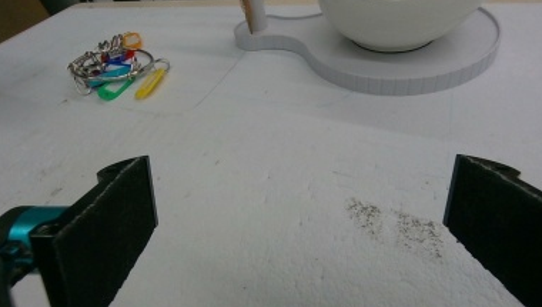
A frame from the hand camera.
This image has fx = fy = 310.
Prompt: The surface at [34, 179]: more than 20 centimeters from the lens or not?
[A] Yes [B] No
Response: [A] Yes

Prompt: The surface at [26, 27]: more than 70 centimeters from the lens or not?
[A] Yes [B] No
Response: [A] Yes

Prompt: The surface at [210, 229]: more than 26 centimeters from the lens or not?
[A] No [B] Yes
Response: [A] No

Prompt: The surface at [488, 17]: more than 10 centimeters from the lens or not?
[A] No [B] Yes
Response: [B] Yes

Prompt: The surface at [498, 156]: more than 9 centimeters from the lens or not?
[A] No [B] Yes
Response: [B] Yes

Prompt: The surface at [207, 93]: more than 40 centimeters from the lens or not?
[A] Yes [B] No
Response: [B] No

